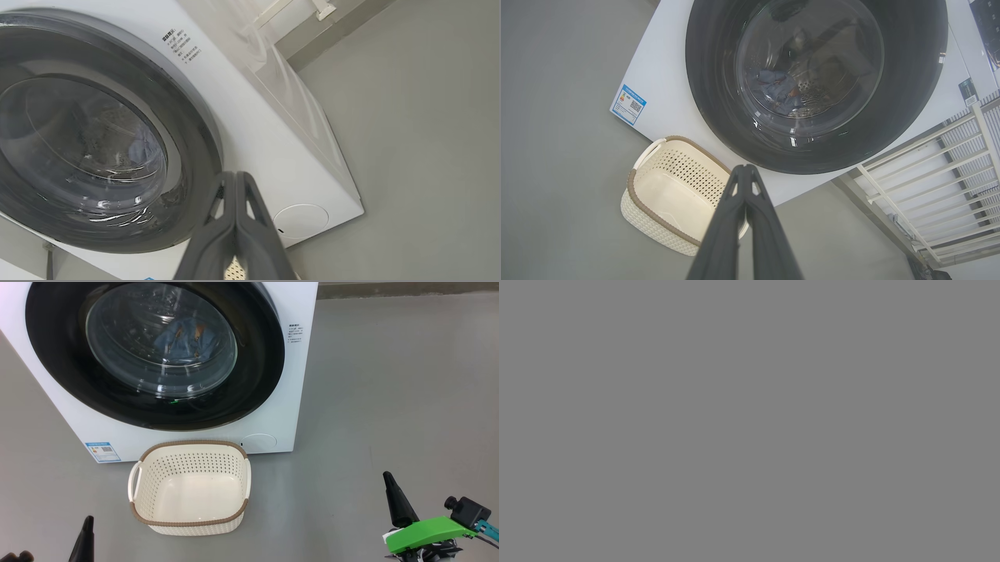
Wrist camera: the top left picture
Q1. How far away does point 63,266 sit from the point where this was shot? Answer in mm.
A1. 1525 millimeters.

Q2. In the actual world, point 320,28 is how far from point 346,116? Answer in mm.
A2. 446 millimeters.

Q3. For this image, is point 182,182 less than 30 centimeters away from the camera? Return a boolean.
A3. False

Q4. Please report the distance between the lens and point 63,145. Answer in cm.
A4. 53.0 centimeters.

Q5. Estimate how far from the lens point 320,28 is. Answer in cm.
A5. 107.6 centimeters.

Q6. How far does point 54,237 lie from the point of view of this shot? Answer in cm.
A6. 54.9 centimeters.

